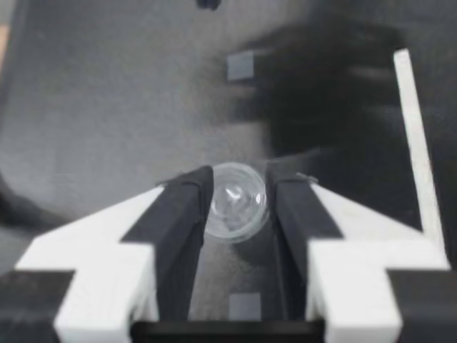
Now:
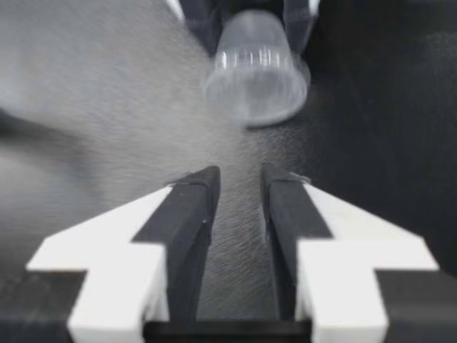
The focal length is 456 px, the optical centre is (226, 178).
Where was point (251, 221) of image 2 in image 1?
[223, 306]
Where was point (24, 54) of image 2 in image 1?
[57, 160]
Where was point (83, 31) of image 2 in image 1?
[107, 148]
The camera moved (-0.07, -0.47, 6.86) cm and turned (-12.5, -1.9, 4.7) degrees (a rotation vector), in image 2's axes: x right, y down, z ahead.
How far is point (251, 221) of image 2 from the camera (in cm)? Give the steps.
Same point in image 1: (223, 306)
Lens distortion: small
Without the rotation = (223, 306) rotated by (12.5, 1.9, -4.7) degrees = (244, 203)
Disparity in y = 203 − 221 = -18 px
Pixels from centre = 203 − 178 = 25 px
Depth = (focal length × move down − pixels from centre × move ahead) / disparity = (456 × (-0.47) − 25 × 6.86) / (-18) = (-214.32 − 171.5) / (-18) = -385.82 / (-18) = 21.4 cm
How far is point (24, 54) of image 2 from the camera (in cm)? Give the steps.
Same point in image 1: (57, 160)
Lens distortion: small
Without the rotation = (57, 160) rotated by (12.5, 1.9, -4.7) degrees = (64, 73)
Disparity in x = 64 − 24 = 40 px
Pixels from centre = 64 − 226 = -162 px
Depth = (focal length × move right − pixels from centre × move ahead) / disparity = (456 × (-0.07) − (-162) × 6.86) / 40 = (-31.92 − (-1111.32)) / 40 = 1079.4 / 40 = 27.0 cm
